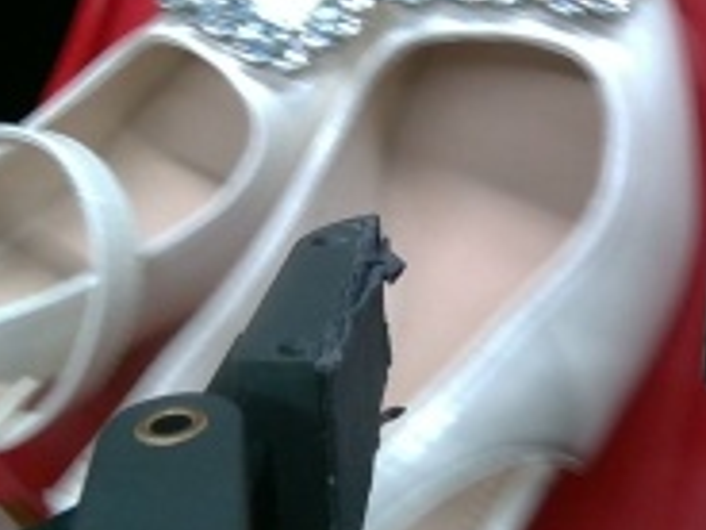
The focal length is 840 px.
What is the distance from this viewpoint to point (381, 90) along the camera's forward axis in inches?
7.61

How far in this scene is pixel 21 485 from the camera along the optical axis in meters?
0.25

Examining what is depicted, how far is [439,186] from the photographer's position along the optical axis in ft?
0.65

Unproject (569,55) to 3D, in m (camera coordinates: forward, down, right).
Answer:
(0.168, -0.044, 0.045)

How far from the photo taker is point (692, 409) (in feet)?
0.56

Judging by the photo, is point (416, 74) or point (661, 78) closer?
point (661, 78)

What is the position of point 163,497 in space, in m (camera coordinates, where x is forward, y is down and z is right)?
(0.065, 0.017, -0.014)

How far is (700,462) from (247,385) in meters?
0.13

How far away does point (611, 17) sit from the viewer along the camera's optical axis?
166 millimetres

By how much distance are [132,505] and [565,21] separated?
0.14m

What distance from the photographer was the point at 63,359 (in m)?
0.18

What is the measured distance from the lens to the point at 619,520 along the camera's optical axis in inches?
6.77

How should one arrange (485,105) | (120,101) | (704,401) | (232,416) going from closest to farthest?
(232,416)
(704,401)
(485,105)
(120,101)

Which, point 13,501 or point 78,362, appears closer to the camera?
point 78,362

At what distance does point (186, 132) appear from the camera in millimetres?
234

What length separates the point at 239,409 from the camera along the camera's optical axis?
76 mm

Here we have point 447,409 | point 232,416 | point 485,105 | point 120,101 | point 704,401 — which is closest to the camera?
point 232,416

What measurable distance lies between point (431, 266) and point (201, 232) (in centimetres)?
5.2

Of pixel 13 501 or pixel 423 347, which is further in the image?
pixel 13 501

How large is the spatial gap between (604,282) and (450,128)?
0.06 meters

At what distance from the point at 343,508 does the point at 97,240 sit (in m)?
0.11

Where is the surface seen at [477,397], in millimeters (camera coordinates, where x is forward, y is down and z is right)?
(147, 23, 22)

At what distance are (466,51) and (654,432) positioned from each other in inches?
3.75
